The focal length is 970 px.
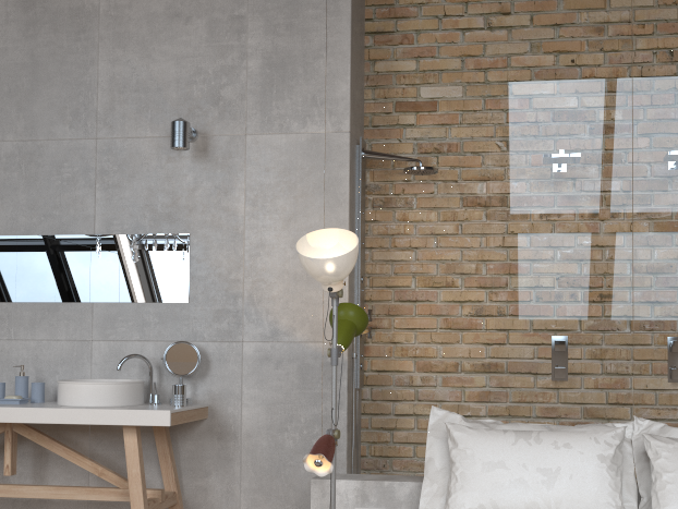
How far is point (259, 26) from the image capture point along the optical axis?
5.38m

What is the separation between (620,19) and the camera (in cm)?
437

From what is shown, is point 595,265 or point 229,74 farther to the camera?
point 229,74

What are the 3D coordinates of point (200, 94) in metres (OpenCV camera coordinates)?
(-0.76, -0.88, 5.42)

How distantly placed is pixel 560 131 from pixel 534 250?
0.55 meters

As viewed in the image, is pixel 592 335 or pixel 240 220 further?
pixel 240 220

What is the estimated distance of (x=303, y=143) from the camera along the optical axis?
5272 mm

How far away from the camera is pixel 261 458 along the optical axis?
5154 millimetres

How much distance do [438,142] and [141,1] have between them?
2.09 m

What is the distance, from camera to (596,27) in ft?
14.4

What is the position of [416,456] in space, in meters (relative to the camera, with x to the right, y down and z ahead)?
(0.36, 0.92, 4.37)

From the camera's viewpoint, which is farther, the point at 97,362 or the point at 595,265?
the point at 97,362

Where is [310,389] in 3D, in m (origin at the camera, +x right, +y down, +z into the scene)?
(-0.15, 0.72, 5.14)

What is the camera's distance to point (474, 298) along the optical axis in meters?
4.38

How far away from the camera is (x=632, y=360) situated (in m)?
4.22

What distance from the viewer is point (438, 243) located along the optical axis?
14.6ft

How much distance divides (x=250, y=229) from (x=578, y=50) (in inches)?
77.5

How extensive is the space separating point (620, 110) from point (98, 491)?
126 inches

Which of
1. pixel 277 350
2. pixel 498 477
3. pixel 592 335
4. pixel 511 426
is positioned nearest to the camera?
pixel 498 477

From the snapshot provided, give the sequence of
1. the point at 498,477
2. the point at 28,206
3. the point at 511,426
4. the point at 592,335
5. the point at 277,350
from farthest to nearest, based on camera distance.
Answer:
the point at 28,206, the point at 277,350, the point at 592,335, the point at 511,426, the point at 498,477

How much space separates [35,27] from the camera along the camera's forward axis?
565cm

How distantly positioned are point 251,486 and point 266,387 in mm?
537

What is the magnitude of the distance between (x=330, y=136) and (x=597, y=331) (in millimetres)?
1528
